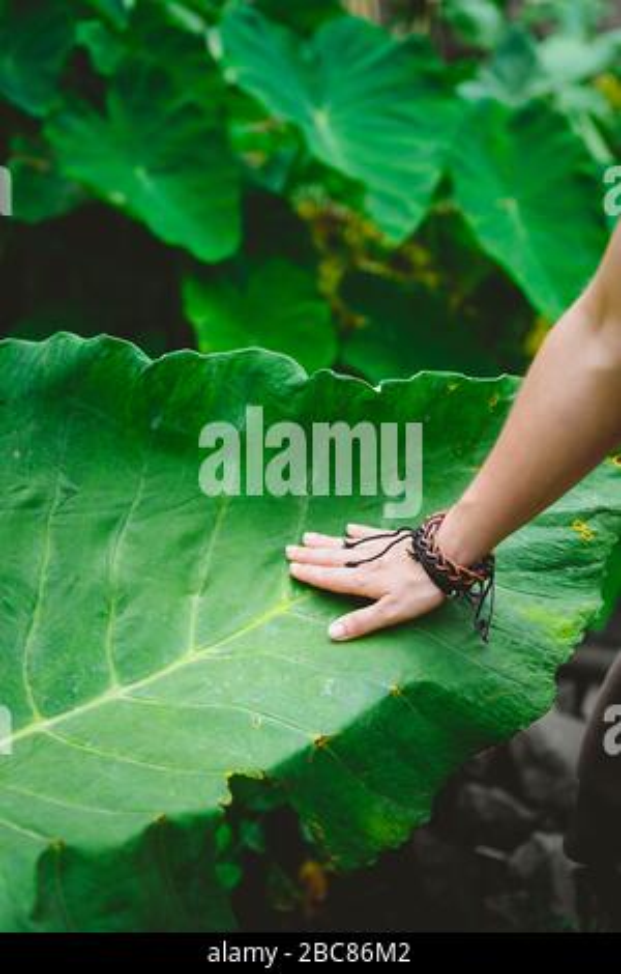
[request] i need the depth for the large green leaf near (355,104)
A. 304 cm B. 544 cm
[reply] A. 304 cm
[request] How far off is the braided leather bracelet near (441,566) from whoever took this picture?
A. 168 cm B. 102 cm C. 61 cm
[reply] A. 168 cm
[request] Which one is more distant from the lens: the point at (456,705) or the point at (92,237)?
A. the point at (92,237) B. the point at (456,705)
[reply] A. the point at (92,237)
